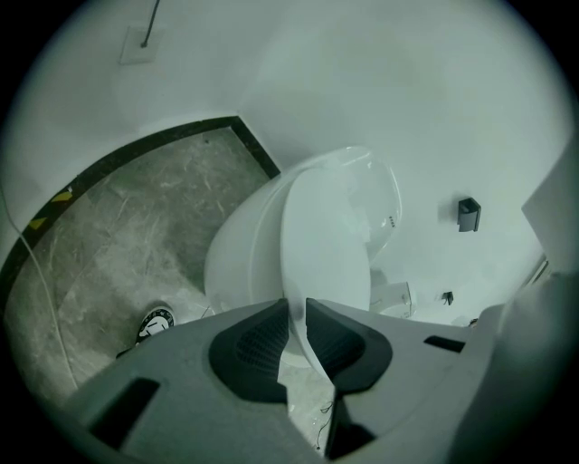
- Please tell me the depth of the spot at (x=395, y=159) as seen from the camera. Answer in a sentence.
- Looking through the camera, the spot at (x=395, y=159) is about 52.0 centimetres away.
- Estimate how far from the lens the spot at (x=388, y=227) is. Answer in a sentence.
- From the viewpoint of this photo, the spot at (x=388, y=227) is 44.9 centimetres away.
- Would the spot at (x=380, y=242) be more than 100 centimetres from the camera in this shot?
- No
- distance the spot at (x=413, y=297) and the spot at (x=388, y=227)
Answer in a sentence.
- The spot at (x=388, y=227) lies at a distance from the spot at (x=413, y=297) of about 79.2 centimetres.
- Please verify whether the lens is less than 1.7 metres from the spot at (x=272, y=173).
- Yes
